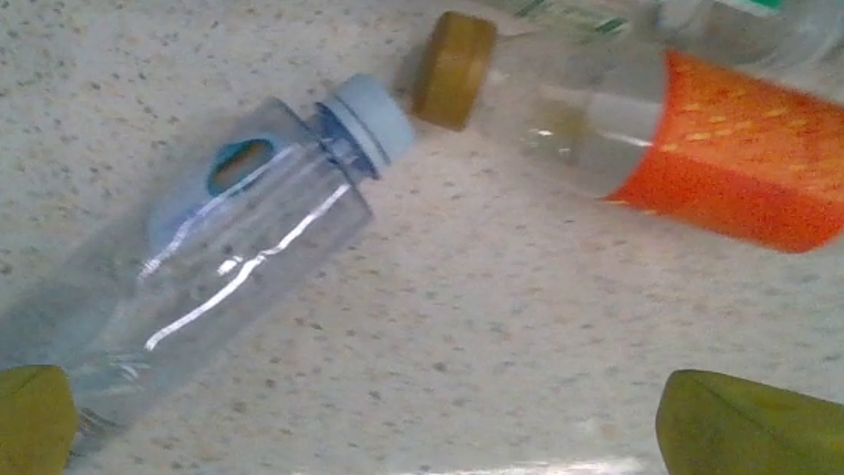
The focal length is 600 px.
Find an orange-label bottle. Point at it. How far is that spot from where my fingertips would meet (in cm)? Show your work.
Where the fingertips would meet: pixel (363, 399), depth: about 9.3 cm
Orange-label bottle: pixel (745, 158), depth: about 18.9 cm
Forward = object depth - fingertip depth = 18.9 - 9.3 = 9.6 cm
Right of the fingertips: about 12.3 cm
Down from the fingertips: about -4.1 cm
Straight-line distance = sqrt(forward^2 + right^2 + down^2) = sqrt(9.6^2 + 12.3^2 + (-4.1)^2) = 16.1 cm
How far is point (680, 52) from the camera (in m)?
0.215
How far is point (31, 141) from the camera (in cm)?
21.6
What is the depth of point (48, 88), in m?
0.218
